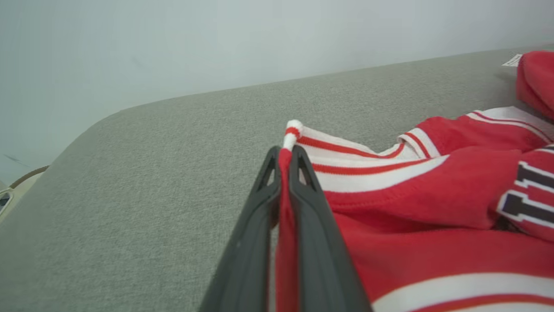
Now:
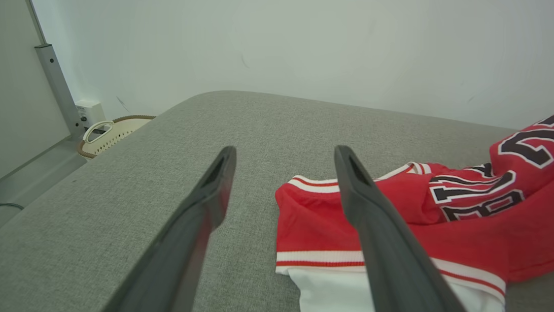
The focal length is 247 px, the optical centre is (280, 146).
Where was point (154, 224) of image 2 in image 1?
out of view
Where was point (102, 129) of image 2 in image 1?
[6, 197]
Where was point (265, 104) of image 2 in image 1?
[174, 116]
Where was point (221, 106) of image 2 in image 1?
[117, 138]
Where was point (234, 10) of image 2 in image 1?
[101, 4]
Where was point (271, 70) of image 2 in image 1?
[178, 65]
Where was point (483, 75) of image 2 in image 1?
[411, 4]
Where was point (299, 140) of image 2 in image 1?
[225, 159]
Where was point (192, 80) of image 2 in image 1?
[86, 106]
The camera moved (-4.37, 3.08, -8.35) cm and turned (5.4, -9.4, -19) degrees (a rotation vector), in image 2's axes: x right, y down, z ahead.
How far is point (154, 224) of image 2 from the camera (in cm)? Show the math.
In image 1: out of view, so can't triangulate
Estimated depth ~ 21.4 cm
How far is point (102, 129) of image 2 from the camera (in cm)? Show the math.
In image 1: (6, 197)
Lens distortion: too large to triangulate
Estimated depth ~ 79.0 cm
